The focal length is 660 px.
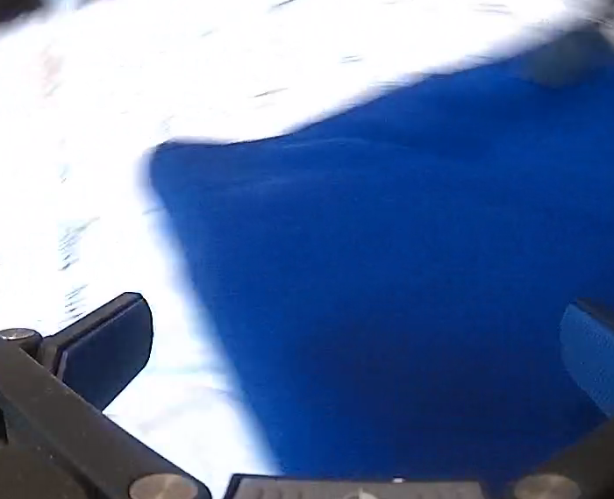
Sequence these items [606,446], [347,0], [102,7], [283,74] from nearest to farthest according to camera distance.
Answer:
[606,446]
[283,74]
[347,0]
[102,7]

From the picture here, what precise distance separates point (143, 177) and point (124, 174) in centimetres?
2.4

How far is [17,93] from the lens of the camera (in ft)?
1.64

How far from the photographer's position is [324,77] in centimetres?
43.0

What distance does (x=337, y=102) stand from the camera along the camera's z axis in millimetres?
399

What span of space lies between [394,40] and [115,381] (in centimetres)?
39.4

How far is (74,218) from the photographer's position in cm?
34.1

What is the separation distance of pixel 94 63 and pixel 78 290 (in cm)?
30.1

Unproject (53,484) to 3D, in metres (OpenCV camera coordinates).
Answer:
(-0.027, 0.026, 0.064)

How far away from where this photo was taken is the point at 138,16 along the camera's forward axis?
2.002ft

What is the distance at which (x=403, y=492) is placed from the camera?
0.07m

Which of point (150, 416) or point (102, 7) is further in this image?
point (102, 7)

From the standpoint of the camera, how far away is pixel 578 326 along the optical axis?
128 millimetres

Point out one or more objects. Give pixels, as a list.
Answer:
- small blue garment (499, 226)

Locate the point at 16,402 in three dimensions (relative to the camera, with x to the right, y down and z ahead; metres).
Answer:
(-0.039, 0.022, 0.081)

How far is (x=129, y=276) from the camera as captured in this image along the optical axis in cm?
29.3

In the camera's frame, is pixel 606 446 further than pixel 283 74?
No

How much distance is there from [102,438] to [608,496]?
0.193 ft
